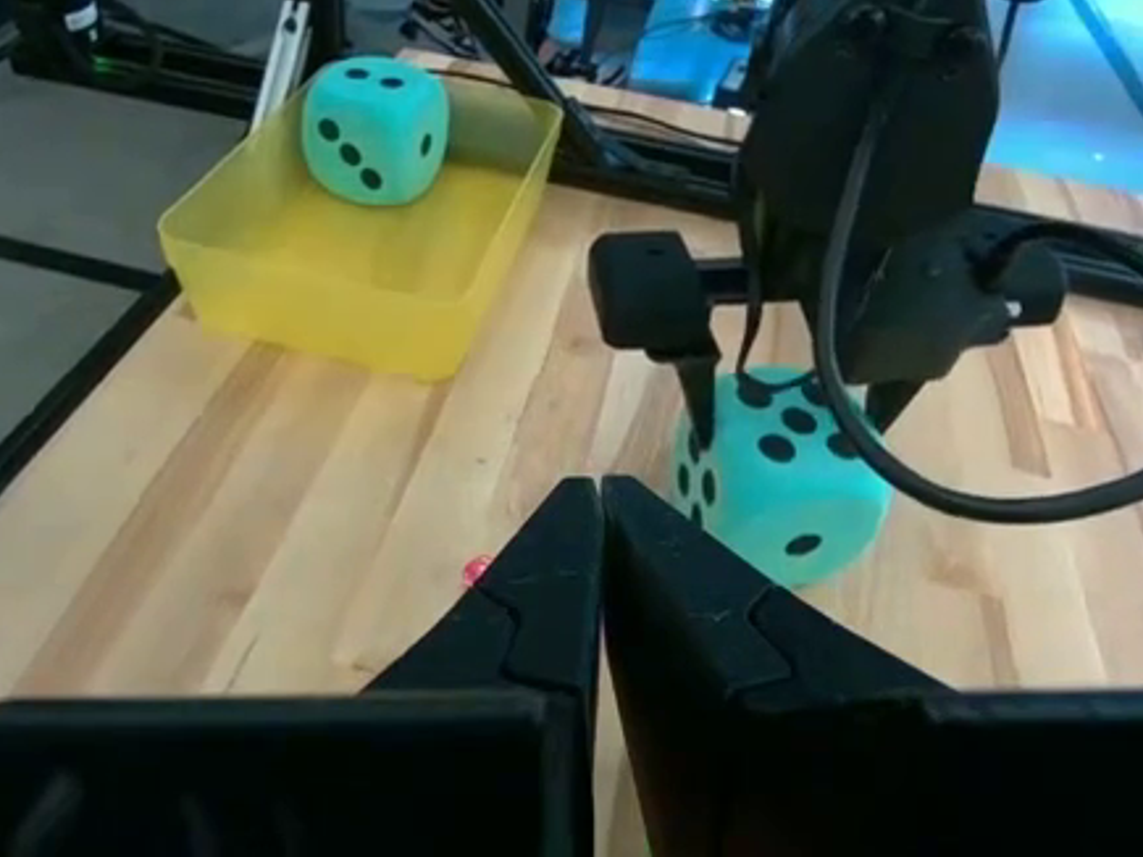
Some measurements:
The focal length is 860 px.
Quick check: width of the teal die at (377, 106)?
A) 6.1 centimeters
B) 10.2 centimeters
B)
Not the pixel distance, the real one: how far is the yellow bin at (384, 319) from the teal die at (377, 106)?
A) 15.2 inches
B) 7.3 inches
B)
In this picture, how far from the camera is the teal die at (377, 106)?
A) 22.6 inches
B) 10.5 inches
A)
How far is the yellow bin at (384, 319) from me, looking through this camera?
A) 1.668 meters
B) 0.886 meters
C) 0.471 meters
C)
